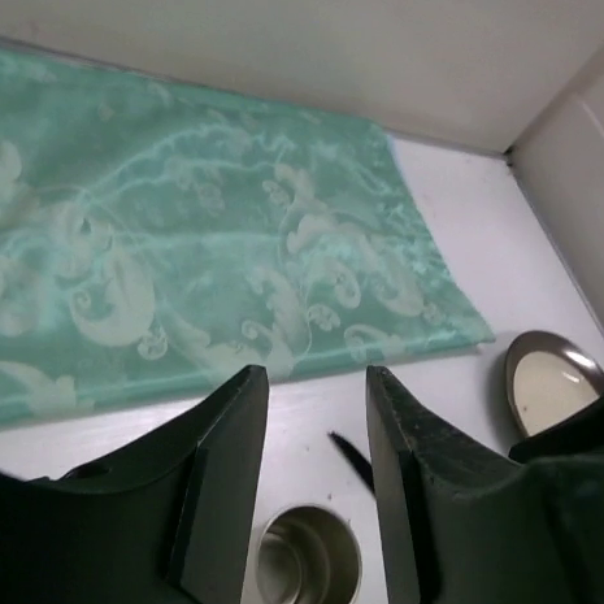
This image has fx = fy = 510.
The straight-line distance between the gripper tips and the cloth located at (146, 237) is 38.9 cm.
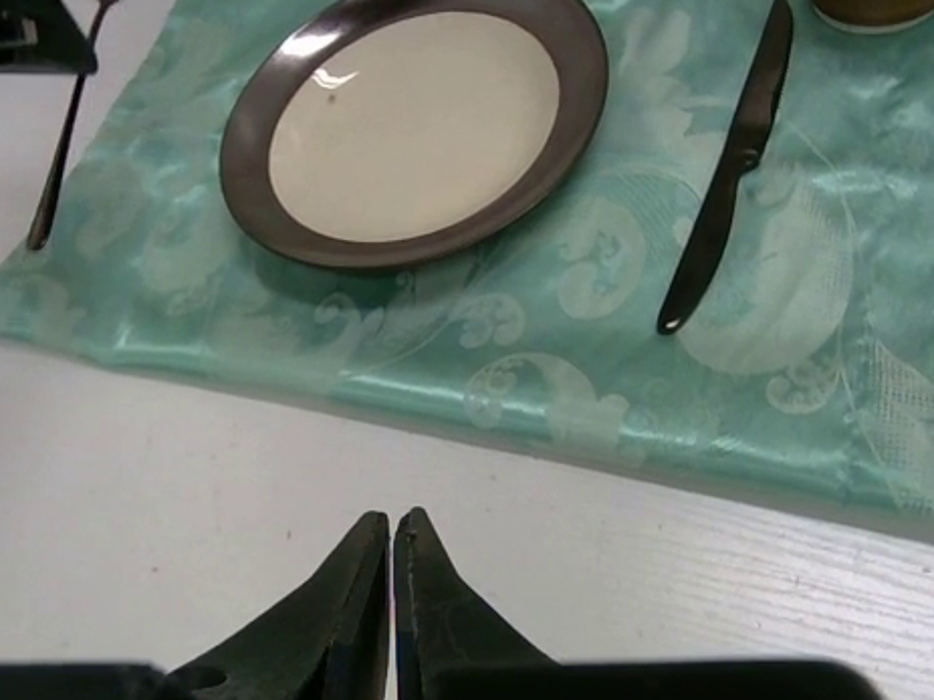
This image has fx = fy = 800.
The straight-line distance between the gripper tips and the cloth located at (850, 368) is 25.2 cm.
